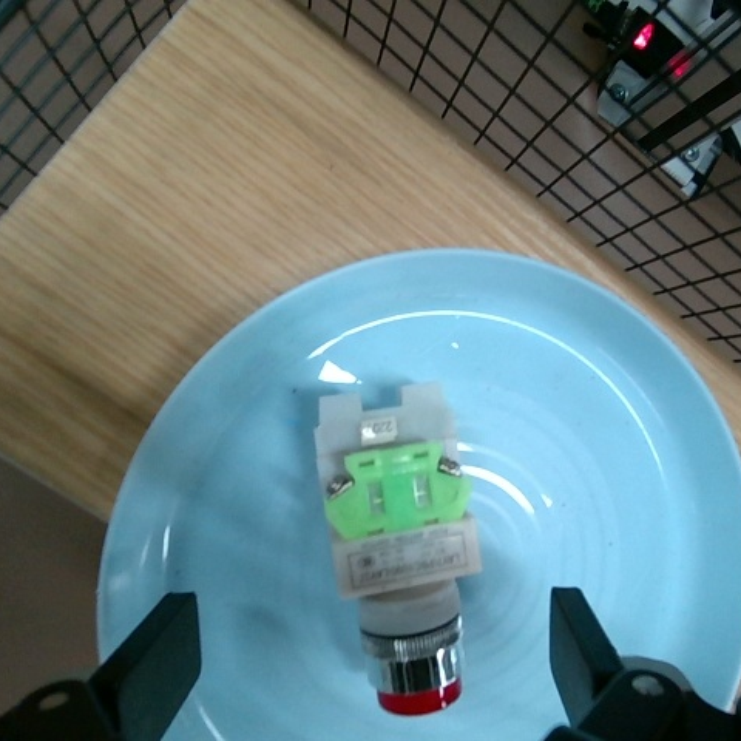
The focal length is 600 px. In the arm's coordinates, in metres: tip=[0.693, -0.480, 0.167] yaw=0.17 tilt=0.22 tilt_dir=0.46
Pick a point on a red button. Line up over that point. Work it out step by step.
Red button: at (419, 703)
Going straight down, the gripper lands at: (377, 603)
Error right in the image: about 0.009 m
Error up in the image: about -0.021 m
Image right, in the arm's axes = (cos(yaw), sin(yaw)) = (cos(0.17), sin(0.17)) = (0.986, 0.169)
Image up, in the arm's axes = (-sin(yaw), cos(yaw)) = (-0.169, 0.986)
Move = error right * image right + error up * image up = 0.009 * (0.986, 0.169) + (-0.021) * (-0.169, 0.986) = (0.012, -0.019) m
Goal = tip + move = (0.693, -0.480) + (0.012, -0.019) = (0.705, -0.499) m
Distance to move = sqrt(0.012^2 + (-0.019)^2) = 0.022 m
Lined up before the move (within 0.02 m)? 0.022 >= 0.02, so no
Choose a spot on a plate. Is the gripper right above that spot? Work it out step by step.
Plate: at (601, 459)
Going straight down, the gripper lands at: (377, 603)
Error right in the image: about 0.073 m
Error up in the image: about 0.034 m
Image right, in the arm's axes = (cos(yaw), sin(yaw)) = (cos(0.17), sin(0.17)) = (0.986, 0.169)
Image up, in the arm's axes = (-sin(yaw), cos(yaw)) = (-0.169, 0.986)
Move = error right * image right + error up * image up = 0.073 * (0.986, 0.169) + 0.034 * (-0.169, 0.986) = (0.066, 0.046) m
Goal = tip + move = (0.693, -0.480) + (0.066, 0.046) = (0.759, -0.434) m
Distance to move = sqrt(0.066^2 + 0.046^2) = 0.080 m
Lined up (within 0.02 m)? 0.080 >= 0.02, so no
